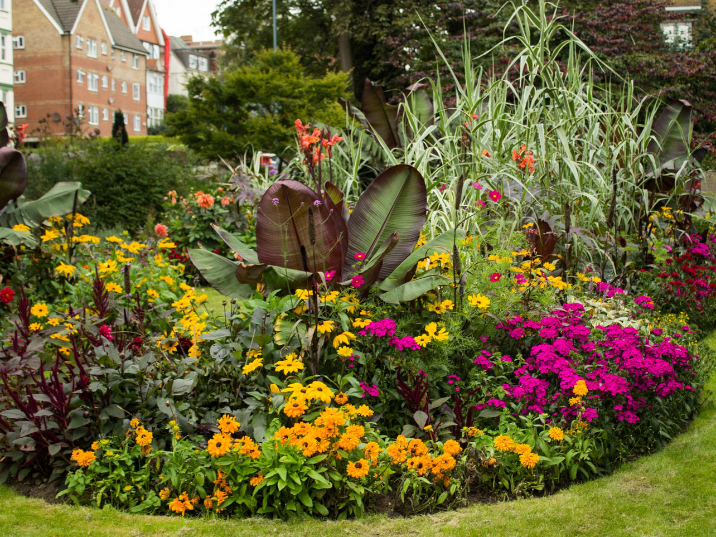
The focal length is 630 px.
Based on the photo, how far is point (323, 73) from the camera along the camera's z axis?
84.7ft

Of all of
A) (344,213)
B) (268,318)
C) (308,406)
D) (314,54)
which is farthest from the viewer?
(314,54)

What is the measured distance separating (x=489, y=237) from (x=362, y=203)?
1.09 meters

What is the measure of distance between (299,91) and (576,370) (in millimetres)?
13126

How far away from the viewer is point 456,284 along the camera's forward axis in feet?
11.9

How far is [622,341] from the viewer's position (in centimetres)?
321

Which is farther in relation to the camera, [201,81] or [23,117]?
[23,117]

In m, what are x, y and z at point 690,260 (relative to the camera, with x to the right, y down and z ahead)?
(2.80, -0.07, 5.28)

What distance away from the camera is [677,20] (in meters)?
21.4

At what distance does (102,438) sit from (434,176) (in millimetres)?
3242

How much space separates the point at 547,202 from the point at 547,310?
1669 millimetres

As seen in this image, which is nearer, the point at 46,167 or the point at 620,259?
the point at 620,259

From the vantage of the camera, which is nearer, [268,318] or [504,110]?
[268,318]

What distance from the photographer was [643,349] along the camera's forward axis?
134 inches

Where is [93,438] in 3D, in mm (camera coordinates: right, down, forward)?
(-1288, 828, 3072)

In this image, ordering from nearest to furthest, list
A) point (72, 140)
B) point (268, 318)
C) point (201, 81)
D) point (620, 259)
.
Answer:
point (268, 318) < point (620, 259) < point (72, 140) < point (201, 81)

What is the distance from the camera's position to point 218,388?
3.26 m

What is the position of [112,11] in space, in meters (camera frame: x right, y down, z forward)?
(-19.85, -20.73, 50.96)

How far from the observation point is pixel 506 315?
11.8 feet

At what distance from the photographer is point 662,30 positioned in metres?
21.8

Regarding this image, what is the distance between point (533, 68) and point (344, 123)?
390 inches

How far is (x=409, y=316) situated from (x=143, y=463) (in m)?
1.61

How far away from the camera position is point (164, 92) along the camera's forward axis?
60048 mm
